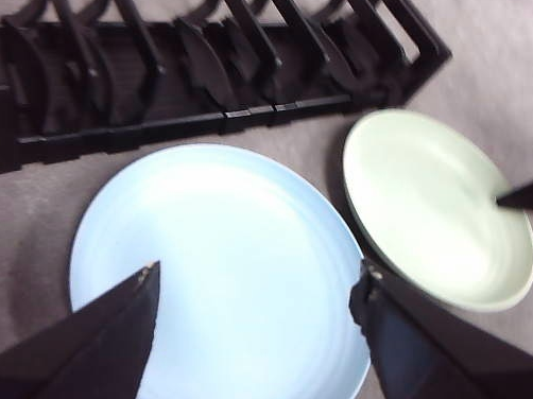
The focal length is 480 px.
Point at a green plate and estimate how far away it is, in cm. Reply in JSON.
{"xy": [423, 187], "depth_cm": 46.1}
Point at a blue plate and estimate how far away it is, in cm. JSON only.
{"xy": [259, 349], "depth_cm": 30.8}
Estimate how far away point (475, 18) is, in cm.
72.5
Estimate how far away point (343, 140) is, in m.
0.459
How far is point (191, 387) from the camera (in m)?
0.281
